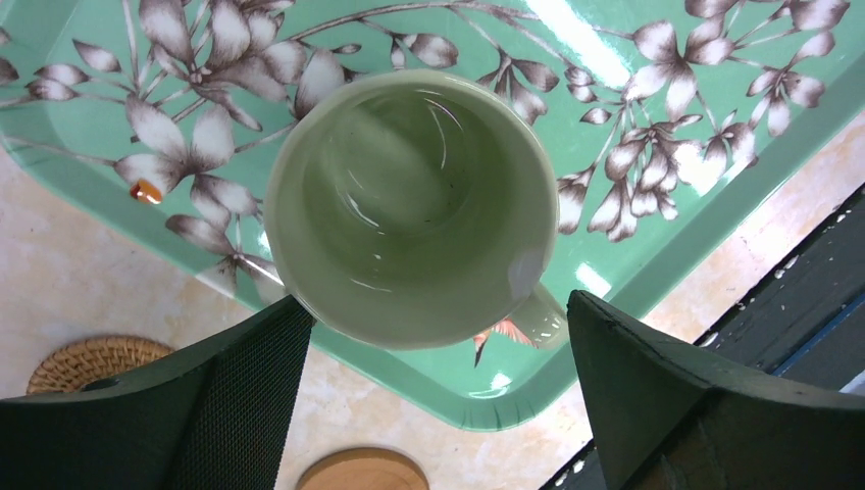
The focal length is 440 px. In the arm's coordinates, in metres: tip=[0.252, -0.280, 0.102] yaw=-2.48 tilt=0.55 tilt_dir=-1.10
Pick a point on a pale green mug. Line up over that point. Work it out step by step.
Pale green mug: pixel (408, 204)
Spot straight below the gripper: (436, 289)
Gap right in the image ≈ -0.008 m
Gap up in the image ≈ 0.023 m
Image right, in the arm's axes = (cos(yaw), sin(yaw)) = (cos(-2.48), sin(-2.48)) = (-0.789, -0.614)
Image up, in the arm's axes = (-sin(yaw), cos(yaw)) = (0.614, -0.789)
Move = gap right · image right + gap up · image up = -0.008 · (-0.789, -0.614) + 0.023 · (0.614, -0.789) = (0.020, -0.013) m
Goal = tip + move = (0.252, -0.280) + (0.020, -0.013) = (0.272, -0.293) m
Length of the move = √(0.020² + (-0.013)²) = 0.024 m
Lined up before the move (within 0.02 m)? 0.024 ≥ 0.02, so no
